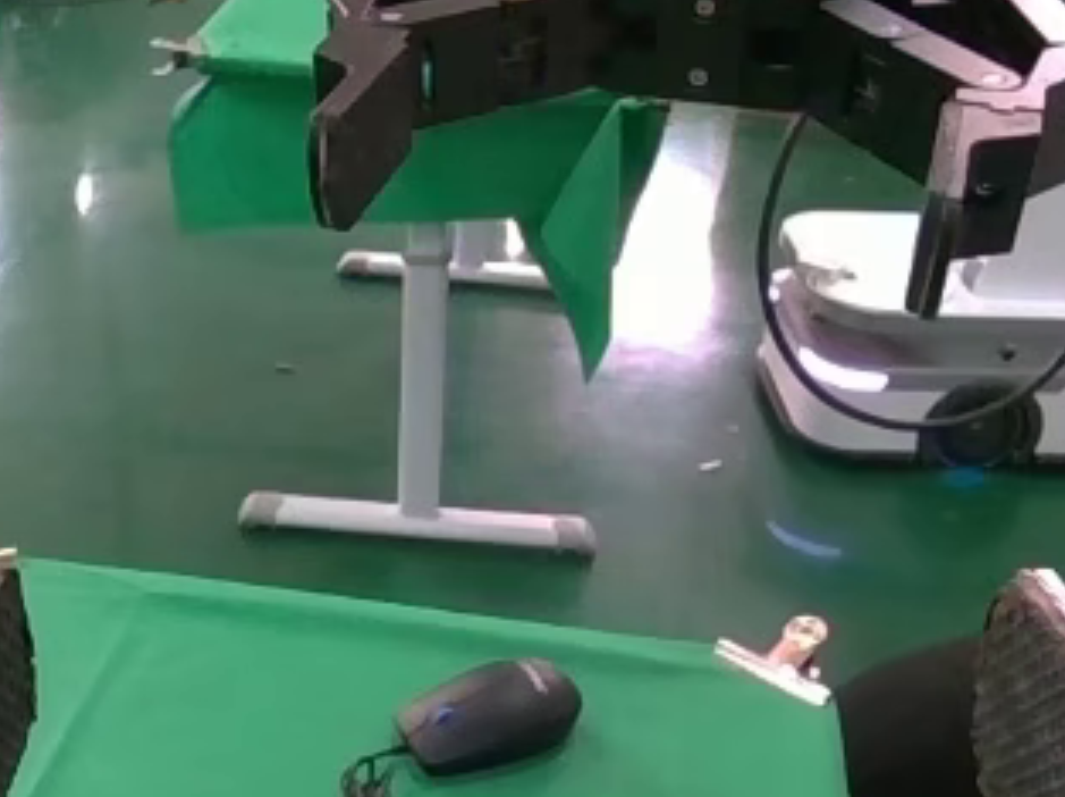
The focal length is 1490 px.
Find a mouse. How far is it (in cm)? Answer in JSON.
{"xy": [498, 716], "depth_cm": 84.0}
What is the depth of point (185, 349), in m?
2.94
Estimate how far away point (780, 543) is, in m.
2.47
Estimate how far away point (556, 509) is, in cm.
251.6
